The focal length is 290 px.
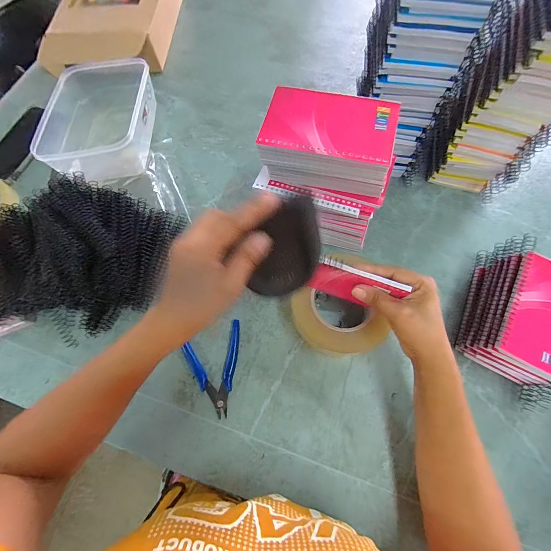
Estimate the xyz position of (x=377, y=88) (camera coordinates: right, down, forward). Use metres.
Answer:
(0.127, -0.233, 0.364)

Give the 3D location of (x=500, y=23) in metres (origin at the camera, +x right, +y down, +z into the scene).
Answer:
(0.221, -0.247, 0.287)

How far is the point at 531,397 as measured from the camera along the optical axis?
35.0 centimetres

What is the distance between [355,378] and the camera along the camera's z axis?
388mm

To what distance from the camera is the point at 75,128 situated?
1.748 ft

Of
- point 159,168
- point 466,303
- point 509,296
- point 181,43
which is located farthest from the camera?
point 181,43

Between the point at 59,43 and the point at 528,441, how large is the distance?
40.17 inches

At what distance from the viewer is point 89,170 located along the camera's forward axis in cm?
53.5

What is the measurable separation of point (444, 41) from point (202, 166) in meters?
0.383

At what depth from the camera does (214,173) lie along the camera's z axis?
20.52 inches

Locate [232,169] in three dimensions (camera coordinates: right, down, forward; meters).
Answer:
(-0.077, -0.188, 0.518)

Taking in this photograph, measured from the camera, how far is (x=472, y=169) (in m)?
0.448

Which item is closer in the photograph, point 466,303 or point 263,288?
point 263,288

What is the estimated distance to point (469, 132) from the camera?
1.324 ft

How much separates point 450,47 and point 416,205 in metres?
0.211

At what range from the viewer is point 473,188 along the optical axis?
0.478m

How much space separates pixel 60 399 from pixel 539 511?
20.30 inches

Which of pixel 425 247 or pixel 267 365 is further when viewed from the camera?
pixel 425 247

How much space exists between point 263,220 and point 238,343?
0.709ft

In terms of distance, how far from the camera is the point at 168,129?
56.4 centimetres

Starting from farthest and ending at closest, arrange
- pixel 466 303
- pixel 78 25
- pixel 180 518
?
1. pixel 78 25
2. pixel 466 303
3. pixel 180 518

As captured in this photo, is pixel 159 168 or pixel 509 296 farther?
pixel 159 168

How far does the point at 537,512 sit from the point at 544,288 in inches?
9.93
